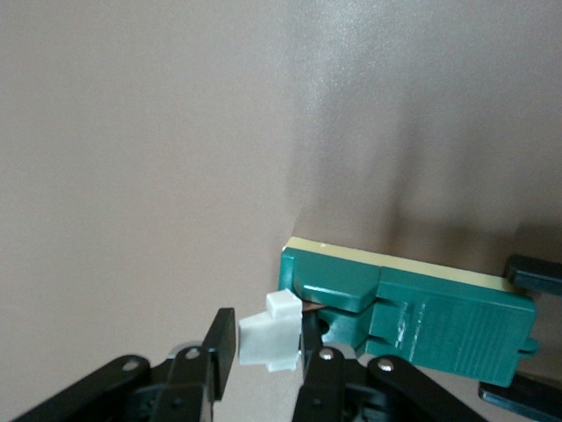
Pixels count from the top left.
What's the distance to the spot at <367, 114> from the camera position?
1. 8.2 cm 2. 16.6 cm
2
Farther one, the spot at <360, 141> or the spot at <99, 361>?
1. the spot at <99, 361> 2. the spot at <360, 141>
1
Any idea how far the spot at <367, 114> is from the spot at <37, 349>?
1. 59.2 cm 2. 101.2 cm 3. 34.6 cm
3
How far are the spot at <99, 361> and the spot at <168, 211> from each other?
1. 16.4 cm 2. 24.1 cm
1
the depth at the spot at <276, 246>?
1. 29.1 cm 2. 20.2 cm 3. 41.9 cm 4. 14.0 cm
2
